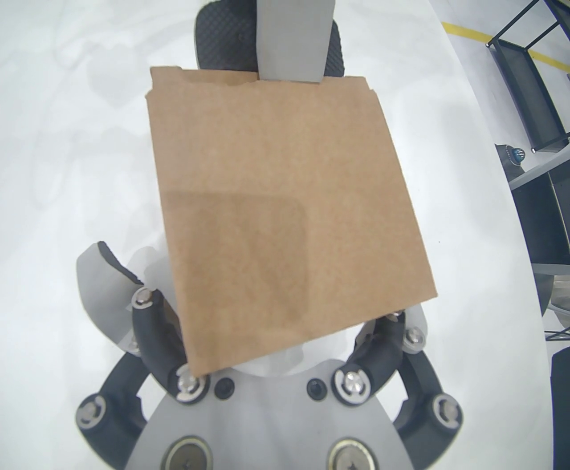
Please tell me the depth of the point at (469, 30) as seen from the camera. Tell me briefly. The camera sees the point at (469, 30) at a depth of 122.4 centimetres.
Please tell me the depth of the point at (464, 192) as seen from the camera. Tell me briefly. The camera sees the point at (464, 192) at a depth of 18.3 centimetres.
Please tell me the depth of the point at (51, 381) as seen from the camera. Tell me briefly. The camera sees the point at (51, 381) at a depth of 9.7 centimetres.
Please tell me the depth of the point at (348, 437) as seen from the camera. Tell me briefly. The camera sees the point at (348, 437) at a depth of 4.8 centimetres.
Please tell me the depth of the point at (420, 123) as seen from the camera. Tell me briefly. The camera sees the point at (420, 123) at a depth of 18.7 centimetres.
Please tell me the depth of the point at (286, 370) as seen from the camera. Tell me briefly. The camera sees the point at (286, 370) at a depth of 12.3 centimetres.
